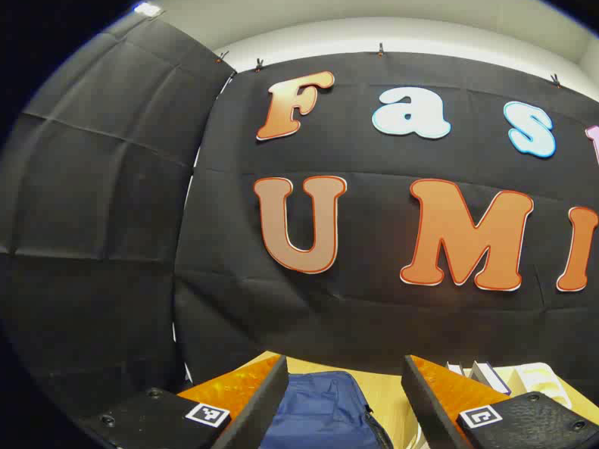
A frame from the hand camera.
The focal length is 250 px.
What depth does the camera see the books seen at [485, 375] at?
Around 25.4 cm

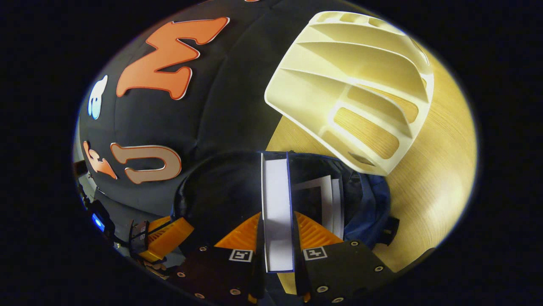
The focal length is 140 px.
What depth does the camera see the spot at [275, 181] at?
Around 15.0 cm

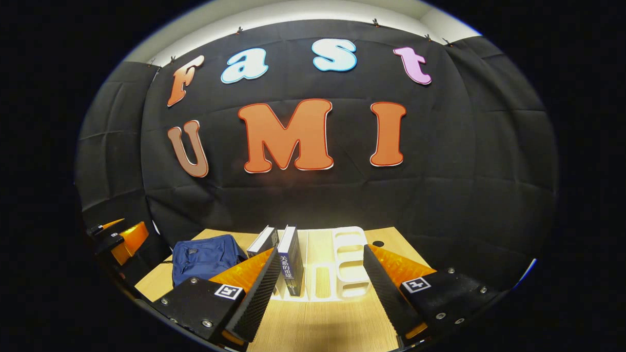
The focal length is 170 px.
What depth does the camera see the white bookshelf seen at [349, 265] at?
Around 39.5 cm

